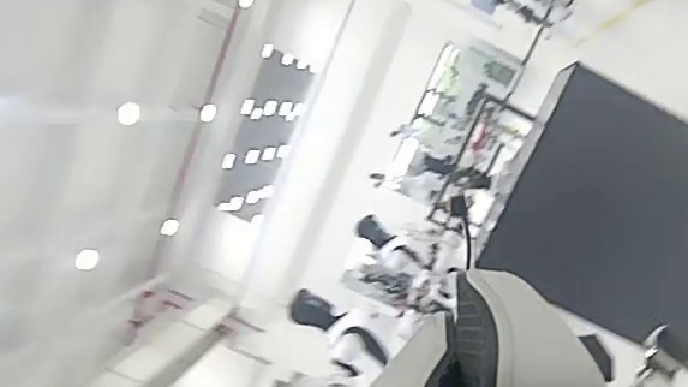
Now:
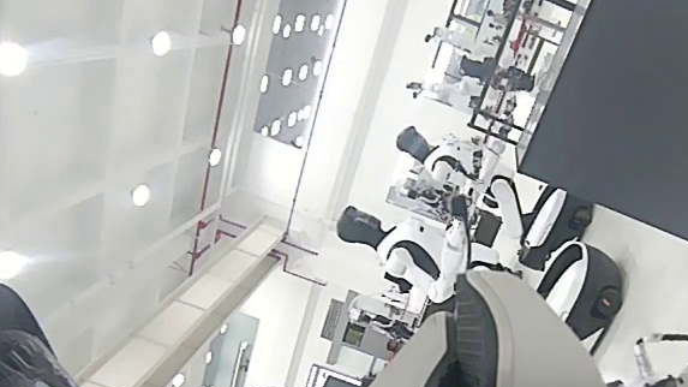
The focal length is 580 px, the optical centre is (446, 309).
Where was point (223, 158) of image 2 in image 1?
[178, 229]
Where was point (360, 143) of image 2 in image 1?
[319, 227]
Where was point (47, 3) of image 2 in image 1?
[19, 63]
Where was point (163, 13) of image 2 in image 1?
[135, 86]
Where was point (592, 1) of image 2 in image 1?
[551, 116]
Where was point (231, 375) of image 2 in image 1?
out of view
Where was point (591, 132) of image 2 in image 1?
[543, 236]
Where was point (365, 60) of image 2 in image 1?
[331, 148]
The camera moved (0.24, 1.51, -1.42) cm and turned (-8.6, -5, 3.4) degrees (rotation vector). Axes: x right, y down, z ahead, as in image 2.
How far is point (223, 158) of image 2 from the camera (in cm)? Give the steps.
In image 1: (178, 229)
Lens distortion: too large to triangulate
Depth by eye ~ 693.4 cm
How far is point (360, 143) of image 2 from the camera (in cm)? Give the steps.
In image 1: (319, 227)
Lens distortion: small
With the camera's turn undone = (319, 227) rotated by (8.6, 5, -3.4) degrees = (361, 144)
Parallax in x = 361 - 360 = 1 px, too small to triangulate
Depth by eye ~ 711.0 cm
